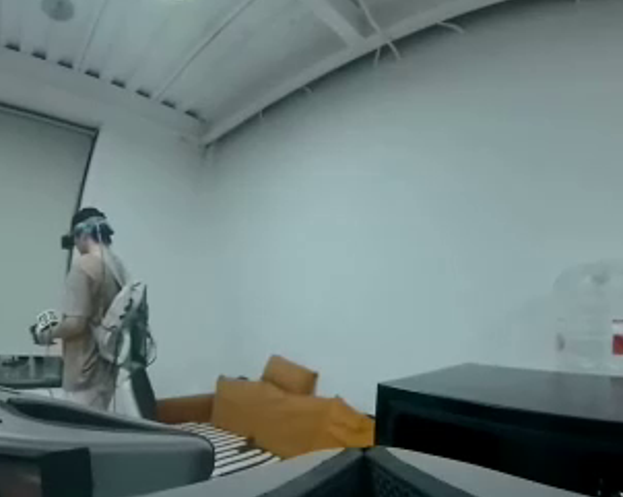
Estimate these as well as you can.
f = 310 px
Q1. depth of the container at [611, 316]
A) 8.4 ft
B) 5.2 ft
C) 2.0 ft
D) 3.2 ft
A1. C

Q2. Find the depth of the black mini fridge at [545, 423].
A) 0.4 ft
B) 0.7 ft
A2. B

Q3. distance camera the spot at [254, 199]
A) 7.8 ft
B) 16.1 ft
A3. A

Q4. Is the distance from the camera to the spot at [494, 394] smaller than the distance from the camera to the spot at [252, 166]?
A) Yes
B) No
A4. A

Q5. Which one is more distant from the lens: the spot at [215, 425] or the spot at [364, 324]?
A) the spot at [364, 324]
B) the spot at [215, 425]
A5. B

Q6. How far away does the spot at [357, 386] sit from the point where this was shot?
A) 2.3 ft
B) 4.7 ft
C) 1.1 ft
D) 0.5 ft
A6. B

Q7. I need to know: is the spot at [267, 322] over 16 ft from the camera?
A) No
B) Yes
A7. A

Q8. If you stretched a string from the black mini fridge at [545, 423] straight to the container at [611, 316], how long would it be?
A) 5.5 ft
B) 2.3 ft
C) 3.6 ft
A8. B

